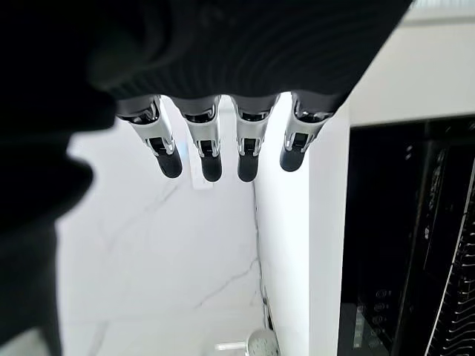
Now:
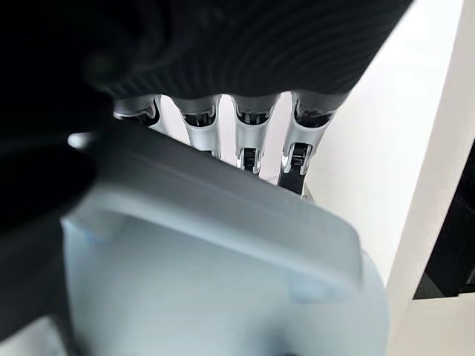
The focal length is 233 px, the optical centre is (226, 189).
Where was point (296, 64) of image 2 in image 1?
on the gripper
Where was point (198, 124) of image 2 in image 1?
on the gripper
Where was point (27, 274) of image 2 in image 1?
on the gripper
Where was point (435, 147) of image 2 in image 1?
[325, 303]
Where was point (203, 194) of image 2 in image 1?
out of view
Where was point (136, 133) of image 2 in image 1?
moved
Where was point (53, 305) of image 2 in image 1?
on the gripper
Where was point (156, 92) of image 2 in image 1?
on the gripper
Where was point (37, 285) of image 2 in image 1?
on the gripper
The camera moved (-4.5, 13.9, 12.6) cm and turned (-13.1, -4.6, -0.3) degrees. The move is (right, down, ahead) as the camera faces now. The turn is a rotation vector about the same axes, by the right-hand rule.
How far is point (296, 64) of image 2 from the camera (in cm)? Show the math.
Same point in image 1: it moves with the camera, so can't triangulate
Depth by eye ≈ 6.2 cm
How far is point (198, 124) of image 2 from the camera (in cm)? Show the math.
Same point in image 1: it moves with the camera, so can't triangulate
Depth by eye ≈ 11.8 cm
